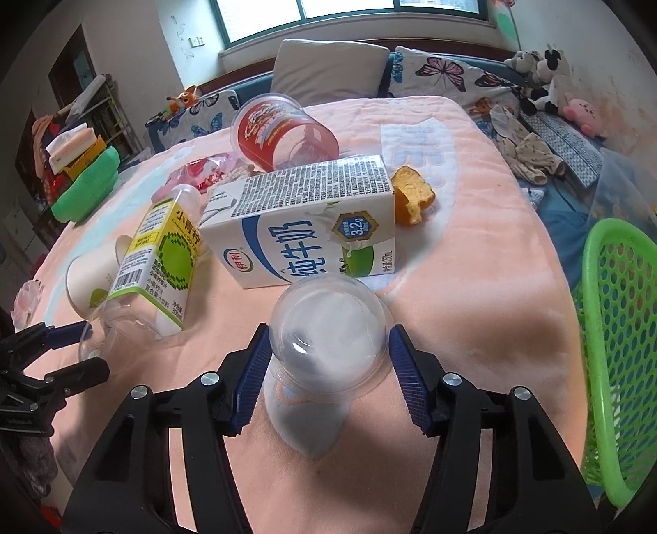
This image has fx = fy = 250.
Operator: With the spot at (237, 272) as zero, what's the depth of the spot at (138, 116)?
1) 46.1 centimetres
2) 69.3 centimetres
3) 104.2 centimetres
4) 30.6 centimetres
Robot: 3)
Operator: what is distance of the spot at (495, 132) to the camera
1) 33.3 centimetres
2) 69.7 centimetres
Robot: 2)
Operator: What is the direct line distance between the spot at (138, 116) and the spot at (171, 199)?
1) 190.5 centimetres
2) 93.2 centimetres
3) 389.3 centimetres
Robot: 1)
Operator: Tell me the distance between the camera and the spot at (174, 277).
1) 4.2 centimetres
2) 8.2 centimetres
3) 16.1 centimetres
Robot: 3)
Operator: Find the distance between the spot at (542, 269) and the camera.
1) 47.2 centimetres
2) 24.5 centimetres
3) 12.7 centimetres
4) 6.6 centimetres
Robot: 3)
Operator: Check which of the spot at (171, 199) and the spot at (537, 346) is farther from the camera.
1) the spot at (171, 199)
2) the spot at (537, 346)
Robot: 1)
Operator: what's the real distance the spot at (537, 346) to the spot at (542, 269)
1) 5.7 centimetres
2) 3.3 centimetres
Robot: 1)
